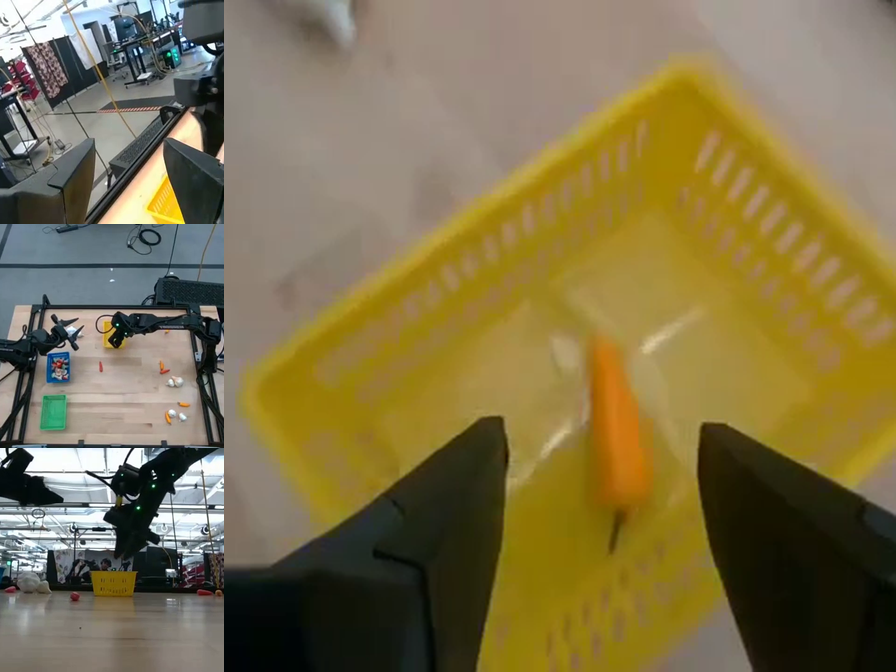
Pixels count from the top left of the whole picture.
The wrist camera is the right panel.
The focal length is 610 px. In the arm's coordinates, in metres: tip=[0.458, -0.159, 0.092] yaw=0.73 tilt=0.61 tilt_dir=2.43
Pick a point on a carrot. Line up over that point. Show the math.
Carrot: pixel (613, 445)
Where the gripper would land: (607, 462)
Offset right in the image ≈ 0.002 m
Offset up in the image ≈ 0.005 m
Image right, in the arm's axes = (cos(yaw), sin(yaw)) = (cos(0.73), sin(0.73)) = (0.745, 0.667)
Image up, in the arm's axes = (-sin(yaw), cos(yaw)) = (-0.667, 0.745)
Move = offset right · image right + offset up · image up = 0.002 · (0.745, 0.667) + 0.005 · (-0.667, 0.745) = (-0.002, 0.005) m
Goal = tip + move = (0.458, -0.159) + (-0.002, 0.005) = (0.456, -0.154) m
Distance to move = √((-0.002)² + 0.005²) = 0.005 m
Lined up before the move (within 0.02 m)? 0.005 < 0.02, so yes
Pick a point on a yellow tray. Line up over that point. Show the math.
Yellow tray: pixel (848, 280)
Where the gripper would land: (607, 462)
Offset right in the image ≈ 0.065 m
Offset up in the image ≈ 0.047 m
Image right, in the arm's axes = (cos(yaw), sin(yaw)) = (cos(0.73), sin(0.73)) = (0.745, 0.667)
Image up, in the arm's axes = (-sin(yaw), cos(yaw)) = (-0.667, 0.745)
Move = offset right · image right + offset up · image up = 0.065 · (0.745, 0.667) + 0.047 · (-0.667, 0.745) = (0.017, 0.078) m
Goal = tip + move = (0.458, -0.159) + (0.017, 0.078) = (0.475, -0.081) m
Distance to move = √(0.017² + 0.078²) = 0.080 m
Lined up before the move (within 0.02 m)? 0.080 ≥ 0.02, so no
